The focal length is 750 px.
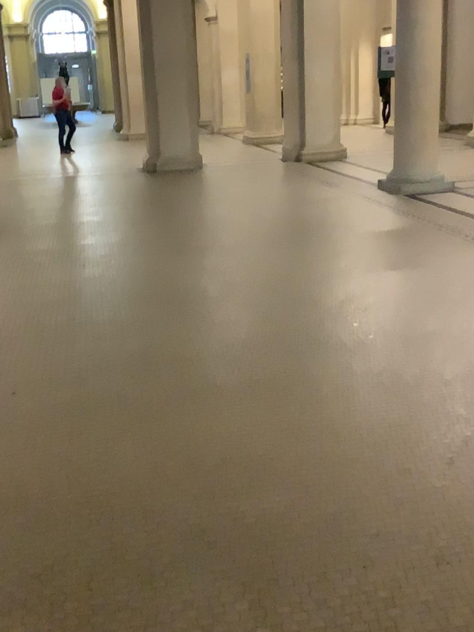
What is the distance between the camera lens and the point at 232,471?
10.1ft

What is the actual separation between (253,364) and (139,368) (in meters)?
0.63

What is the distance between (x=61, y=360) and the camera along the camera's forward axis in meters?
4.29

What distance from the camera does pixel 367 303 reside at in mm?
5037

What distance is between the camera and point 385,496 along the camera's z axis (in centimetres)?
288

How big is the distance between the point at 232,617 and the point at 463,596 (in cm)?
69

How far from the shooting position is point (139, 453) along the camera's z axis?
10.7ft

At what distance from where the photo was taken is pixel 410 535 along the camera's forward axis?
2.64 m

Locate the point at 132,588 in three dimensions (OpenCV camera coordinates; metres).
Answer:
(-0.33, 0.85, 2.41)

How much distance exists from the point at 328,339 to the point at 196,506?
1.86 m

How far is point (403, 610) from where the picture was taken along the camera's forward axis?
7.56 feet

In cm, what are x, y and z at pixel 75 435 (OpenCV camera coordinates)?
(-73, 54, 342)

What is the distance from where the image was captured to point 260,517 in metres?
2.77

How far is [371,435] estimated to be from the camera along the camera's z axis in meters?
3.34

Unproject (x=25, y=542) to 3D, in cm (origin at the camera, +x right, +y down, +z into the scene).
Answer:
(-73, 78, 265)
